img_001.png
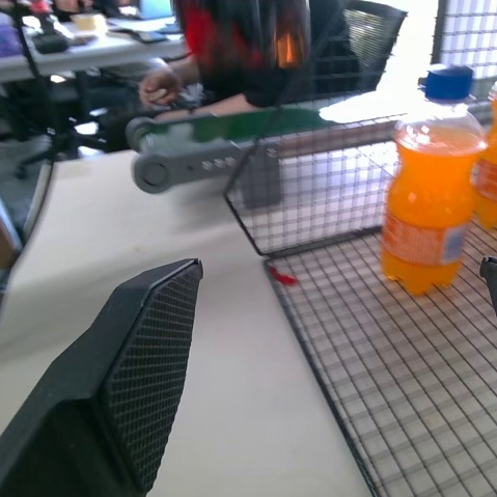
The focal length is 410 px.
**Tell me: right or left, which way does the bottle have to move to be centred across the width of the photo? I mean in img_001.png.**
left

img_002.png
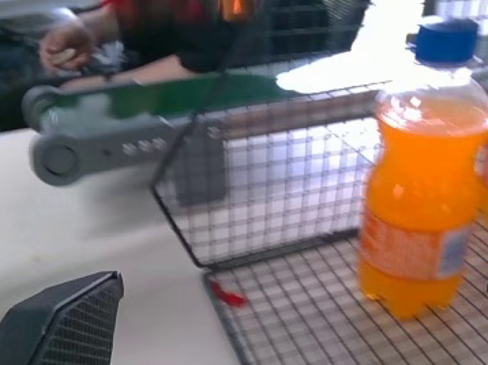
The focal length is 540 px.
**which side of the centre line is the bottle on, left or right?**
right

